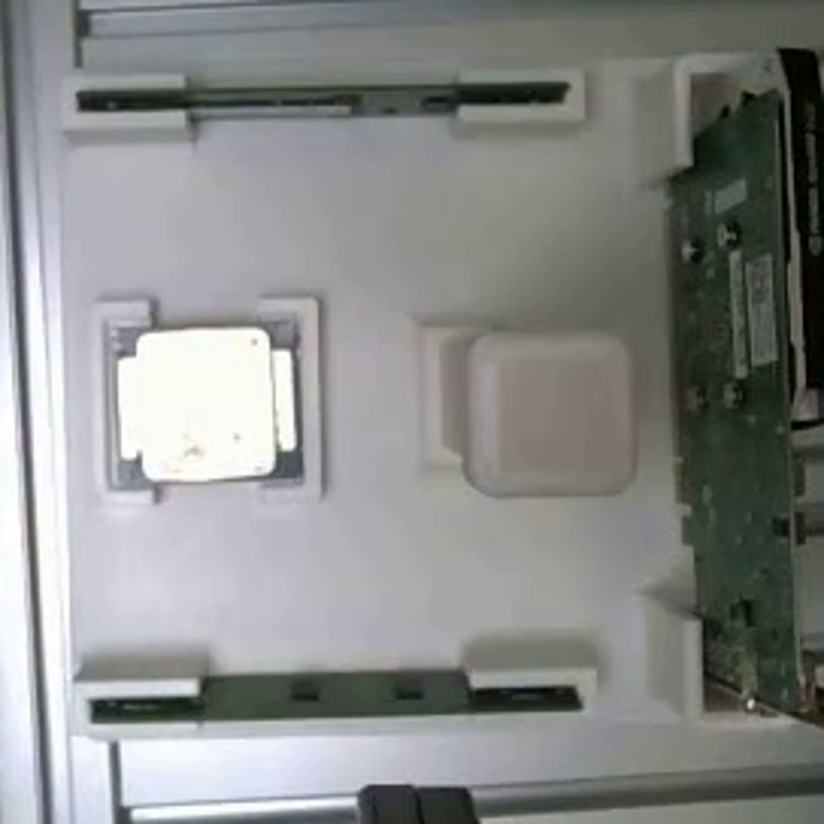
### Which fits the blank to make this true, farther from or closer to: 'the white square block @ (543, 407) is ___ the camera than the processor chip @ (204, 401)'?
closer to

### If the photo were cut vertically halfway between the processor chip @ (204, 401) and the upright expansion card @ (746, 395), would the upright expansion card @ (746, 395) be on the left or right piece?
right

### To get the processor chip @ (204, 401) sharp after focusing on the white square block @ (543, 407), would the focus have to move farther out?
yes

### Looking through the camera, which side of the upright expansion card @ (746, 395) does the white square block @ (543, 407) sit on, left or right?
left

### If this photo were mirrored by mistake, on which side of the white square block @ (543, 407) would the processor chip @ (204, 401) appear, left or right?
right

